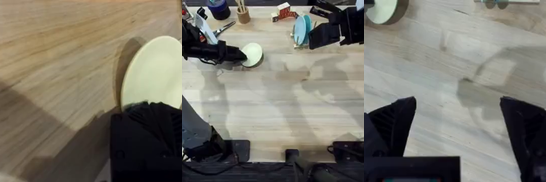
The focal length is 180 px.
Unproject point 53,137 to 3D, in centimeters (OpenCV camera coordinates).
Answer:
(-2.5, 3.1, 12.5)

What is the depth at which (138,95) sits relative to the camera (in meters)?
0.186

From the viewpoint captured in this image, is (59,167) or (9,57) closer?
(9,57)

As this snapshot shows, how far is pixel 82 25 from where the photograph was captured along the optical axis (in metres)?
0.142

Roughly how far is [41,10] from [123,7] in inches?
3.88

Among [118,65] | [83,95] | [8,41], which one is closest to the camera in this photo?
[8,41]

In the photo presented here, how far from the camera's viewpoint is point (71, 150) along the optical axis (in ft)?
0.449

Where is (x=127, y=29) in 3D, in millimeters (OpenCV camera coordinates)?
(38, -64, 191)

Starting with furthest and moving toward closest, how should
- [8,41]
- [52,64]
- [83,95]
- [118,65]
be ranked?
1. [118,65]
2. [83,95]
3. [52,64]
4. [8,41]

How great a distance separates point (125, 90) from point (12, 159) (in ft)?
0.381

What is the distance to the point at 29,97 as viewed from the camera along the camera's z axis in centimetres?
11.1

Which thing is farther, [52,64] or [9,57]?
[52,64]

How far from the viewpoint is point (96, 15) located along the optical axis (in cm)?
15.4

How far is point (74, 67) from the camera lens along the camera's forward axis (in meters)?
0.137

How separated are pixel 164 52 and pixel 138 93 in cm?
5.1

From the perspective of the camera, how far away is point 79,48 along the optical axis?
0.460 ft

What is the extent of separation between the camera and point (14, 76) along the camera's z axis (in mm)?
104

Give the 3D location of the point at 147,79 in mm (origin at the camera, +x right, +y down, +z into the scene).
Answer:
(60, -12, 189)

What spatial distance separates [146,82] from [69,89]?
0.092 m

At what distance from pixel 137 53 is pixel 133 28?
0.112 ft

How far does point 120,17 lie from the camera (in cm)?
18.0

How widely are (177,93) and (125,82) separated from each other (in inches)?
3.04

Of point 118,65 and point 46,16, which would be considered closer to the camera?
point 46,16
